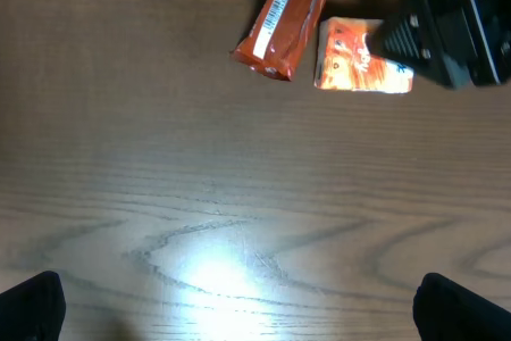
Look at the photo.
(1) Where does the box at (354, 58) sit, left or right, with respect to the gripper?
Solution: right
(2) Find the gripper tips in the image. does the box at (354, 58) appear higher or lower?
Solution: higher
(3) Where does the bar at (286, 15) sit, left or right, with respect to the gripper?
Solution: right
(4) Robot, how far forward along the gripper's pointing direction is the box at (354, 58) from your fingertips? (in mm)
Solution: ~216mm
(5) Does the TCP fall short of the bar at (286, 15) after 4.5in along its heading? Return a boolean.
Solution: true
